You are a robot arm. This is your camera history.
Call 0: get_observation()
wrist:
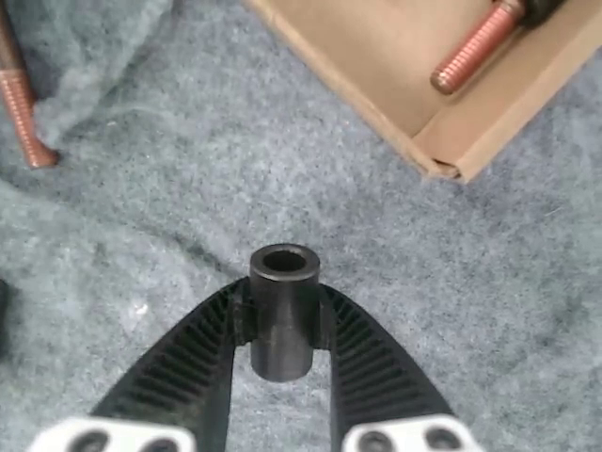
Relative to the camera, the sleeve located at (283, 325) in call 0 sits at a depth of 11 centimetres.
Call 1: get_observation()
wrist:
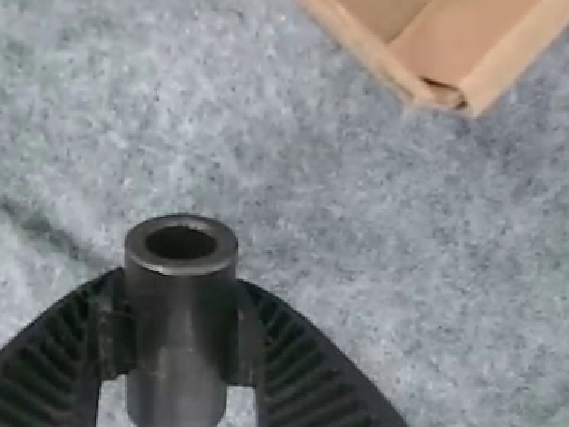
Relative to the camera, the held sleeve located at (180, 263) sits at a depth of 11 centimetres.
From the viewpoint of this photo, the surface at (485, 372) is 16 centimetres away.
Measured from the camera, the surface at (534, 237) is 16 centimetres away.
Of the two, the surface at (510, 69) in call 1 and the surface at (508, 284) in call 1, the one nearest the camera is the surface at (510, 69) in call 1.
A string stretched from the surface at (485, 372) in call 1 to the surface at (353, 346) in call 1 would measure 3 centimetres.
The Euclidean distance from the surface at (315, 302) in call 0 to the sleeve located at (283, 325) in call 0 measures 1 centimetre.
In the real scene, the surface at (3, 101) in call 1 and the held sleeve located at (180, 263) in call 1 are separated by 6 centimetres, point to point.
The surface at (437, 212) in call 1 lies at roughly 15 centimetres from the camera.
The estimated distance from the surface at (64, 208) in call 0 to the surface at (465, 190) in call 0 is 14 centimetres.
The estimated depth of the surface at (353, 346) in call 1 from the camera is 16 centimetres.
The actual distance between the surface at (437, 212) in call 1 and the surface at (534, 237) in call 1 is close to 2 centimetres.
